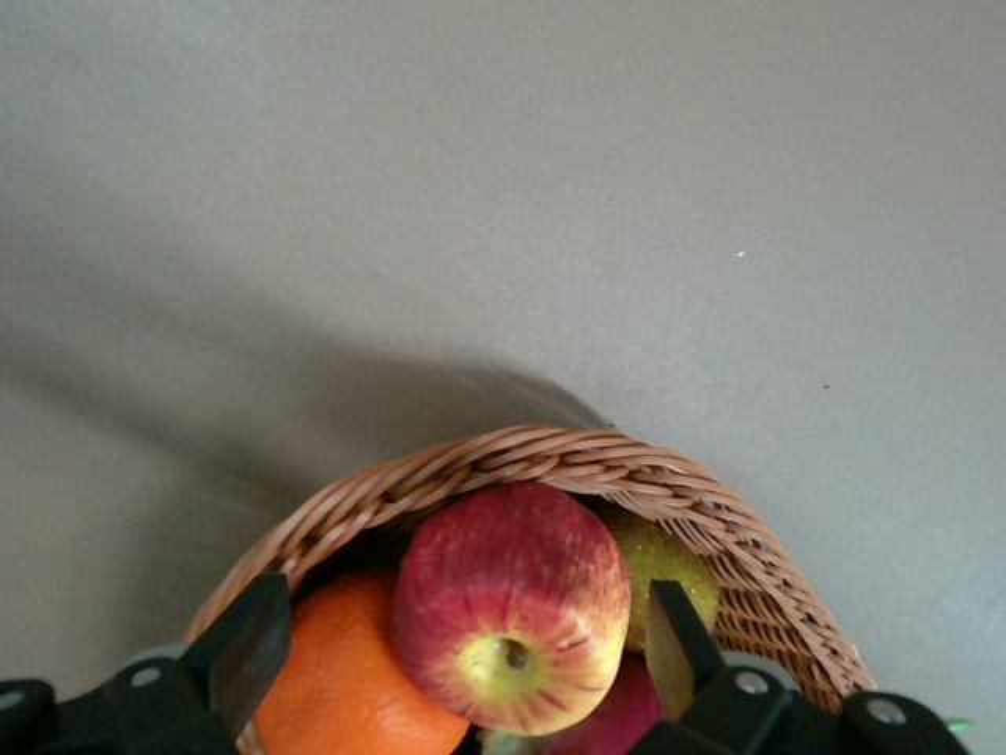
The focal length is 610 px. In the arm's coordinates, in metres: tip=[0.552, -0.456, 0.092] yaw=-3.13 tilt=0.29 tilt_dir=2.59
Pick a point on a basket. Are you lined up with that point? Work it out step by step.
Basket: at (357, 519)
Spot straight below the gripper: (469, 614)
Offset right in the image ≈ -0.028 m
Offset up in the image ≈ 0.017 m
Image right, in the arm's axes = (cos(yaw), sin(yaw)) = (cos(-3.13), sin(-3.13)) = (-1.000, -0.012)
Image up, in the arm's axes = (-sin(yaw), cos(yaw)) = (0.012, -1.000)
Move = offset right × image right + offset up × image up = -0.028 × (-1.000, -0.012) + 0.017 × (0.012, -1.000) = (0.028, -0.017) m
New position = tip + move = (0.552, -0.456) + (0.028, -0.017) = (0.580, -0.473) m
Distance to move = √(0.028² + (-0.017)²) = 0.033 m
Lined up (within 0.02 m)? 0.033 ≥ 0.02, so no
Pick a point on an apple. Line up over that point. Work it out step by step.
Apple: at (511, 593)
Spot straight below the gripper: (469, 614)
Offset right in the image ≈ 0.010 m
Offset up in the image ≈ 0.008 m
Image right, in the arm's axes = (cos(yaw), sin(yaw)) = (cos(-3.13), sin(-3.13)) = (-1.000, -0.012)
Image up, in the arm's axes = (-sin(yaw), cos(yaw)) = (0.012, -1.000)
Move = offset right × image right + offset up × image up = 0.010 × (-1.000, -0.012) + 0.008 × (0.012, -1.000) = (-0.010, -0.008) m
New position = tip + move = (0.552, -0.456) + (-0.010, -0.008) = (0.542, -0.464) m
Distance to move = √((-0.010)² + (-0.008)²) = 0.013 m
Lined up before moving (within 0.02 m)? 0.013 < 0.02, so yes
